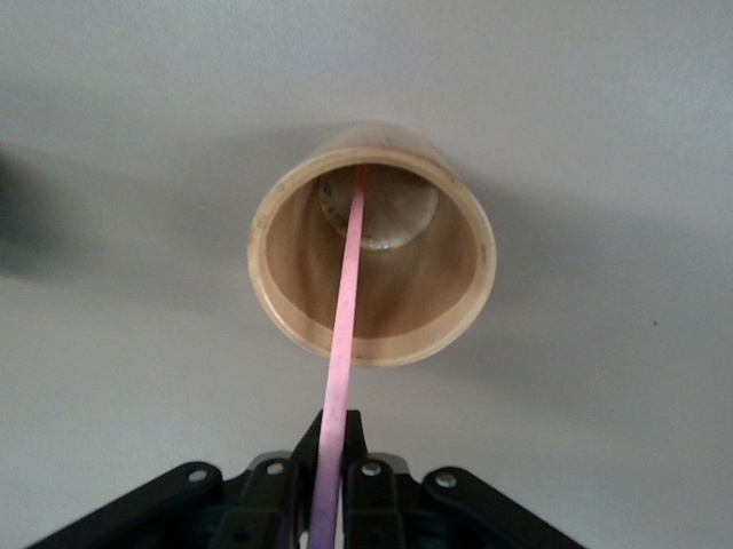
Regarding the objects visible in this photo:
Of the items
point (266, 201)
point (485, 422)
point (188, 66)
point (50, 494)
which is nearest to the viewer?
point (266, 201)

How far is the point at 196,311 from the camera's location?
30.1cm

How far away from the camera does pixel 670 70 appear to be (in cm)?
23.5

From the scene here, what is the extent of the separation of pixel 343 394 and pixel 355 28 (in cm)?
18.9

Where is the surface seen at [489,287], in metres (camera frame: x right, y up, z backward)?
(0.042, -0.004, -0.154)

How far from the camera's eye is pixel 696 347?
0.990 ft

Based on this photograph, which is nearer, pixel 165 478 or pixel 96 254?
pixel 165 478

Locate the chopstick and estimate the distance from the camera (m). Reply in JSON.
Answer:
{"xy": [345, 331], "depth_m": 0.164}

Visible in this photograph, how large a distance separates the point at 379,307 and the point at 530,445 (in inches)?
8.53

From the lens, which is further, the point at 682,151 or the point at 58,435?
the point at 58,435

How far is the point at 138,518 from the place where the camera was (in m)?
0.10

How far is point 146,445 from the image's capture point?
35.1 cm

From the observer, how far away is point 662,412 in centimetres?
32.5

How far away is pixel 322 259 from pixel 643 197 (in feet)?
0.64

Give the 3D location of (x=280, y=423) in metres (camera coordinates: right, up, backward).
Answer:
(-0.068, -0.113, -0.338)

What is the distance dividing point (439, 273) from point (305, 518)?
0.385 feet

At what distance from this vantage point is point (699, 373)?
1.018 ft

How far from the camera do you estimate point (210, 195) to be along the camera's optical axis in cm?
26.8
